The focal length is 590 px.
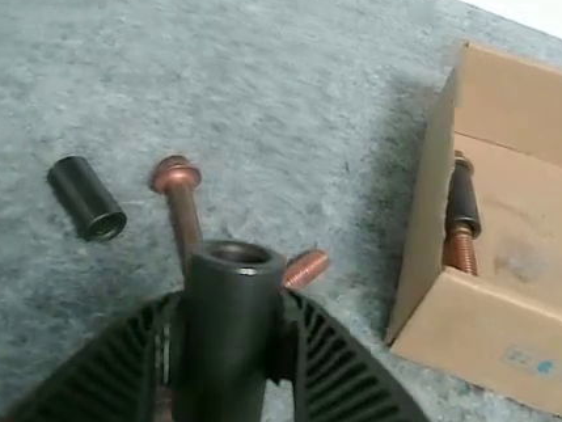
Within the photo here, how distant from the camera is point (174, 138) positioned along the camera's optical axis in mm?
270

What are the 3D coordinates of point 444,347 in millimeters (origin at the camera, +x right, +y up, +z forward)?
(56, -47, 207)

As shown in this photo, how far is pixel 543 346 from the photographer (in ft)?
0.628

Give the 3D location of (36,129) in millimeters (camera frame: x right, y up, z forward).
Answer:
(-108, 36, 255)

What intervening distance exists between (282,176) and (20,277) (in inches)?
4.66

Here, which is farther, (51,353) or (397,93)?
(397,93)

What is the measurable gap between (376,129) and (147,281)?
149 millimetres

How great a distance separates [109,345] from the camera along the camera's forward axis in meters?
0.100

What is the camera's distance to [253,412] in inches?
4.80

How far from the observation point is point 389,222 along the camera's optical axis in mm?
265

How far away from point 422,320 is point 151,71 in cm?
18.5

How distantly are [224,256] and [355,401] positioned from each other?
0.037 meters

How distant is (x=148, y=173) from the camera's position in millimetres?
253

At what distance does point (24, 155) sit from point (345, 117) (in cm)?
15.7

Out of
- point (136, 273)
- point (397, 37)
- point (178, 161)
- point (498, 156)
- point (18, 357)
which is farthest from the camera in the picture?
point (397, 37)

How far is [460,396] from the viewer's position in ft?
0.708

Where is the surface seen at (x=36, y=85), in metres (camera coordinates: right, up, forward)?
(-0.115, 0.059, 0.273)

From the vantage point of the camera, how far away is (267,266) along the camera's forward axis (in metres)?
0.114

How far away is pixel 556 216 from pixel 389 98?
104 mm

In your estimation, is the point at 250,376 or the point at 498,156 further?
the point at 498,156

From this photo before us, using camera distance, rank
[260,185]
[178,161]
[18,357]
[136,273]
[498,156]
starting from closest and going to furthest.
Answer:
[18,357] < [136,273] < [178,161] < [260,185] < [498,156]

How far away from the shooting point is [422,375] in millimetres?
218

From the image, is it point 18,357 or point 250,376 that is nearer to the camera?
point 250,376
